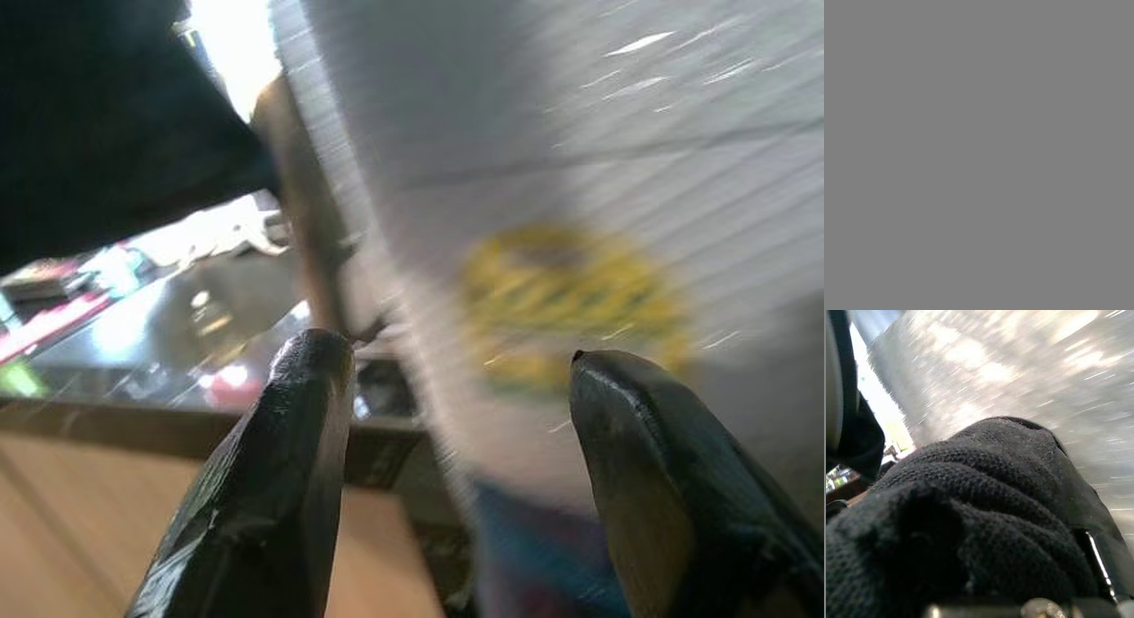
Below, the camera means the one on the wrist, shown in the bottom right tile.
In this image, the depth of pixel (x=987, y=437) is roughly 86 millimeters.
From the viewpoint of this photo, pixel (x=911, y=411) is 223 millimeters away.
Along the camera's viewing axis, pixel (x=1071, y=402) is 91 millimeters out.
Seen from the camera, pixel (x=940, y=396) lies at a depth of 177 millimeters.
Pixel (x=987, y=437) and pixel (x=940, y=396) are 102 millimeters apart.
